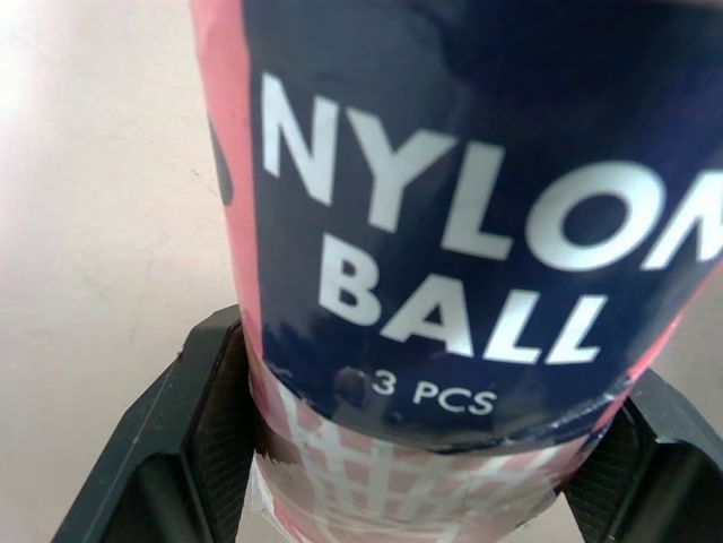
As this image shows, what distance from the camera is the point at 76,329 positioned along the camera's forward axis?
4.85 inches

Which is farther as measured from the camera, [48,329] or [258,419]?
[48,329]

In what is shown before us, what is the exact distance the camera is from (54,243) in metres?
0.13

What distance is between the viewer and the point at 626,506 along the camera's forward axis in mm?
63

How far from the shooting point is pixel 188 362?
0.219 ft

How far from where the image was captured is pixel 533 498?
0.07 m

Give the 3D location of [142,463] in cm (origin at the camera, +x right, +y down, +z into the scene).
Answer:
(-2.9, 2.5, 5.6)

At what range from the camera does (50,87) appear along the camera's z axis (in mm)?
148

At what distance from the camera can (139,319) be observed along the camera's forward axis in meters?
0.12

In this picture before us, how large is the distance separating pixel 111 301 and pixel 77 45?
9.6cm

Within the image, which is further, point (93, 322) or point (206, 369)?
point (93, 322)

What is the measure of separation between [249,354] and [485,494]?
0.130 feet

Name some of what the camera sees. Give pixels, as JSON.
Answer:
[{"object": "tube", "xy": [453, 226]}]

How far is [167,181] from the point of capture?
0.14 meters

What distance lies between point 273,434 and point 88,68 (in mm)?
151

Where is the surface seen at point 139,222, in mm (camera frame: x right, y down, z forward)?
(-69, -14, 135)

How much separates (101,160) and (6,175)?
0.03m

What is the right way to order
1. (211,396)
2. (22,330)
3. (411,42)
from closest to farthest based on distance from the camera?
(411,42)
(211,396)
(22,330)
